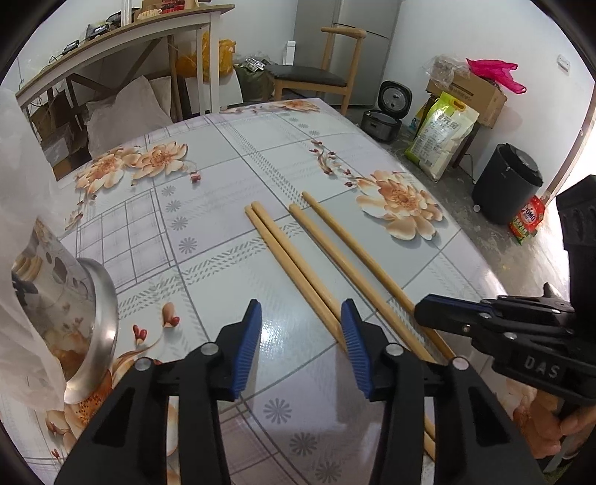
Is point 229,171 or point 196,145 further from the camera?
point 196,145

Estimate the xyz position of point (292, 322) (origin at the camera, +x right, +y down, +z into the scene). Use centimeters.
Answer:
(-0.3, 4.2, 13.3)

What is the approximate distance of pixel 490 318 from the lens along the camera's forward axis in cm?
9.1

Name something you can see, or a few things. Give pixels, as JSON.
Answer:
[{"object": "steel holder", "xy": [101, 310]}, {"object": "plastic bag", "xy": [18, 354]}]

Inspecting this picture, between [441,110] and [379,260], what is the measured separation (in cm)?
137.5

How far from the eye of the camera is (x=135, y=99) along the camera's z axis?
0.766m

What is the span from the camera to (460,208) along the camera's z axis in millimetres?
1056

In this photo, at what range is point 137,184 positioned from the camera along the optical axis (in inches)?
7.35

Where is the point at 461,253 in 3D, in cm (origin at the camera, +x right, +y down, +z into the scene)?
(16.0, 0.2, 18.4)

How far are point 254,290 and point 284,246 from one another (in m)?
0.039

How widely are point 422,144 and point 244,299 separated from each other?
4.602 feet

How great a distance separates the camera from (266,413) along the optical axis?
100 millimetres

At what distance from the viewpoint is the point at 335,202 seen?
199mm

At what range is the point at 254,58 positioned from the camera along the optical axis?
1281mm

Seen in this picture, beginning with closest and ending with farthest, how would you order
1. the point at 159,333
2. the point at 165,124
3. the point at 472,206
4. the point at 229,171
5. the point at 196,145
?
1. the point at 159,333
2. the point at 229,171
3. the point at 196,145
4. the point at 165,124
5. the point at 472,206

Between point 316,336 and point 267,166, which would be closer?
point 316,336

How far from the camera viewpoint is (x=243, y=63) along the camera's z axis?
128.3 centimetres

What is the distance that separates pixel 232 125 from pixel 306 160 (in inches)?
5.05
